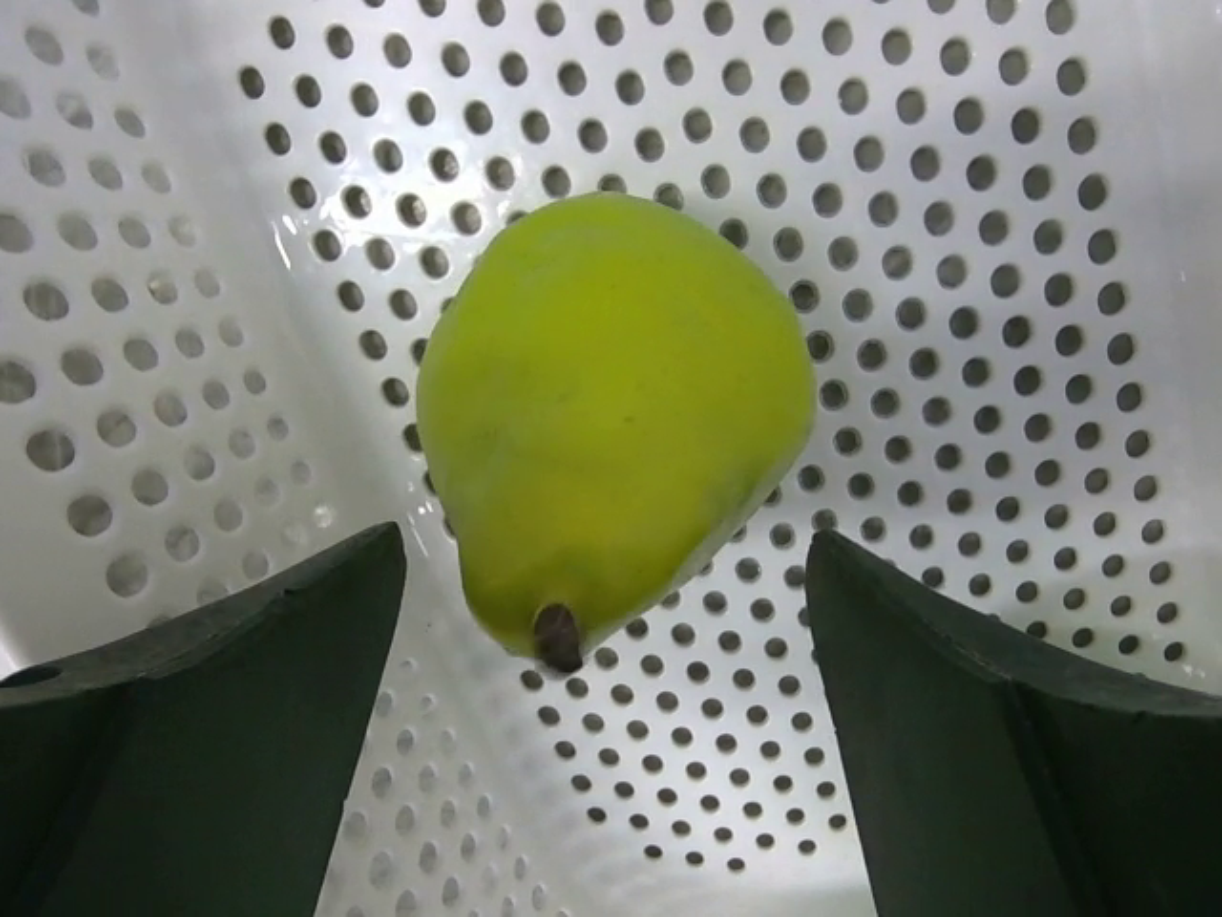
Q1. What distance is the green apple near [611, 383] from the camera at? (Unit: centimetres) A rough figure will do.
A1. I'd estimate 11 cm.

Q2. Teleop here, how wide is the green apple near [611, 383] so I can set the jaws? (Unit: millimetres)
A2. Roughly 70 mm.

